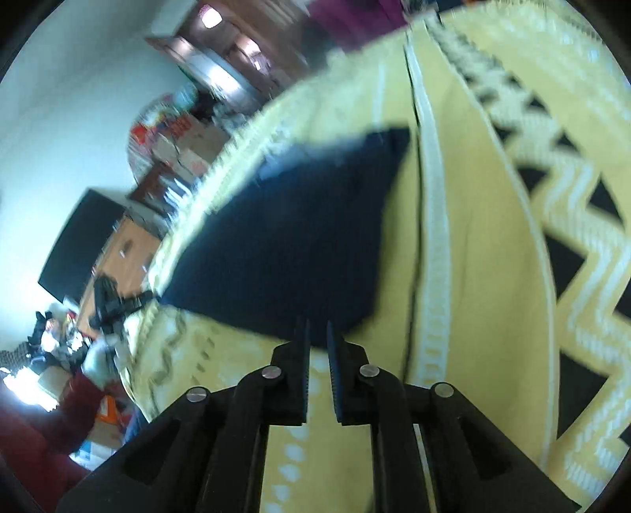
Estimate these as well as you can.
> Does this frame include the bedspread? Return a boolean.
True
> which is deeper the spot at (475, 376) or the spot at (320, 411)
That would be the spot at (320, 411).
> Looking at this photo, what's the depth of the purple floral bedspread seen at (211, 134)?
I can't tell, because I don't see any purple floral bedspread.
